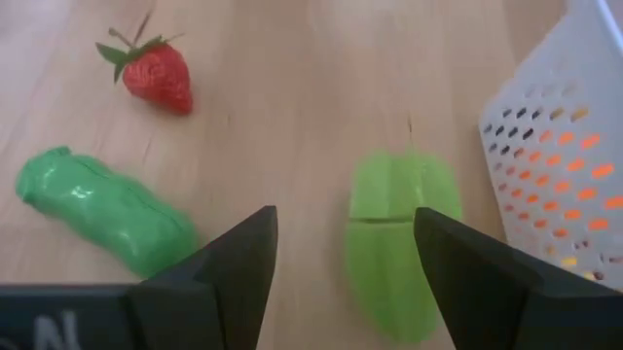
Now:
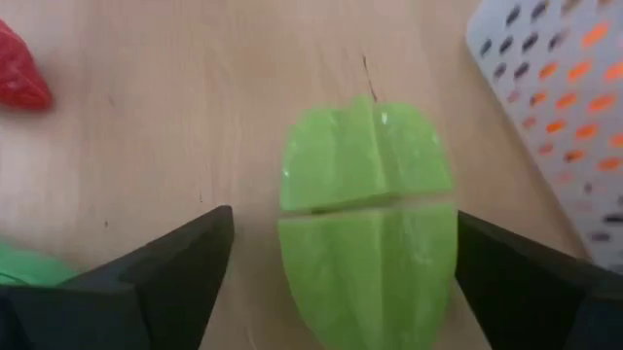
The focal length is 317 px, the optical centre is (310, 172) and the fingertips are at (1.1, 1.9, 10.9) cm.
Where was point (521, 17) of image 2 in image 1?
[510, 115]
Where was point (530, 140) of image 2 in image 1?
[501, 199]
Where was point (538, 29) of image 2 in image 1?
[519, 125]
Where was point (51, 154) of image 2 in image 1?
[182, 144]
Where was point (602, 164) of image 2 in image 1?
[536, 224]
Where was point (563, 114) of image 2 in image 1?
[522, 184]
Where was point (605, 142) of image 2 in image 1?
[544, 209]
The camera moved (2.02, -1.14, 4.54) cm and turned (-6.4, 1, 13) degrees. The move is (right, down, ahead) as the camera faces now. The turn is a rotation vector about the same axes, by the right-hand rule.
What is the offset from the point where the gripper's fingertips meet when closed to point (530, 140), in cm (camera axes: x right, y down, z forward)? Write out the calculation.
In image 1: (501, 199)
Lens distortion: too large to triangulate
Estimated depth ~ 12.1 cm
Right of the camera = (x - centre x) * depth / focal length = (530 - 310) * 12.1 / 317 = 8.4 cm
Down from the camera = (y - centre y) * depth / focal length = (140 - 172) * 12.1 / 317 = -1.2 cm
From the fingertips = (right, down, depth) - fingertips = (8.4, -1.2, 12.1) - (1.1, 1.9, 10.9) = (7.3, -3.1, 1.2) cm
Between the fingers? no
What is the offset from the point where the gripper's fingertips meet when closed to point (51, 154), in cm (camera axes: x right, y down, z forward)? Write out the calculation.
In image 1: (182, 144)
Lens distortion: small
Without the rotation = (182, 144) rotated by (6.4, -1, -13) degrees = (167, 139)
Parallax in x = 167 - 51 = 116 px
Pixels from centre = 167 - 310 = -143 px
Depth = (focal length * move right - pixels from centre * move ahead) / parallax = (317 * 2.02 - (-143) * 4.54) / 116 = (640.34 - (-649.22)) / 116 = 1289.56 / 116 = 11.1 cm
Right of the camera = (x - centre x) * depth / focal length = (51 - 310) * 11.1 / 317 = -9.1 cm
Down from the camera = (y - centre y) * depth / focal length = (154 - 172) * 11.1 / 317 = -0.6 cm
From the fingertips = (right, down, depth) - fingertips = (-9.1, -0.6, 11.1) - (1.1, 1.9, 10.9) = (-10.2, -2.5, 0.2) cm
Between the fingers? no
